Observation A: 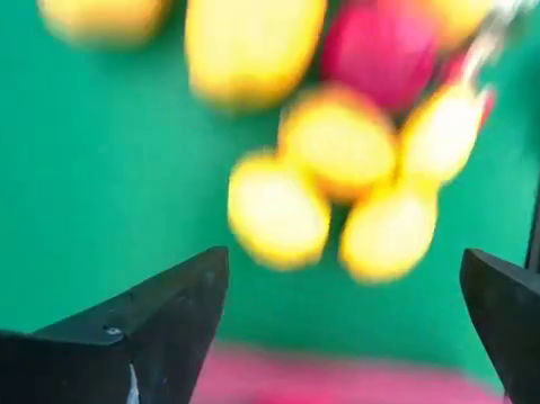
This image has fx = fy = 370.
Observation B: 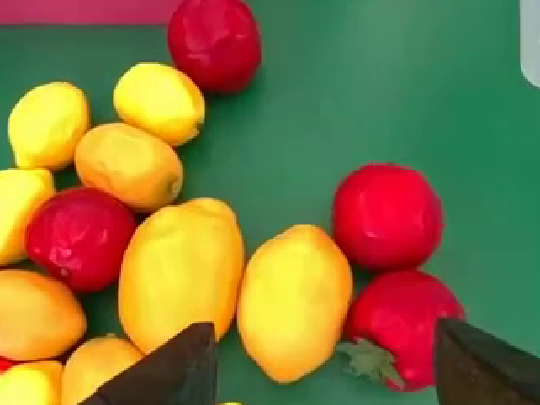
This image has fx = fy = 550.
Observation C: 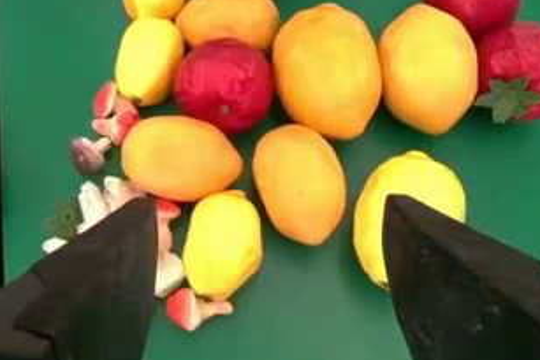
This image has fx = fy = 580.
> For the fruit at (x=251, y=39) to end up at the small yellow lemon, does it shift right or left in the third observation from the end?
right
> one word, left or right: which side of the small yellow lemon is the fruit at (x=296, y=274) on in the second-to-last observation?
right
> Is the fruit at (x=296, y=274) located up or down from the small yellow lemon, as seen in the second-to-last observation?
down
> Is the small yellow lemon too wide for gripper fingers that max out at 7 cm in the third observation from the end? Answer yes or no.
no
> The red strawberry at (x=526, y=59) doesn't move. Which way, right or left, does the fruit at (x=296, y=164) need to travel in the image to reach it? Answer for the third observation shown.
right
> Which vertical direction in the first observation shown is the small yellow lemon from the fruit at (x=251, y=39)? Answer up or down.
down
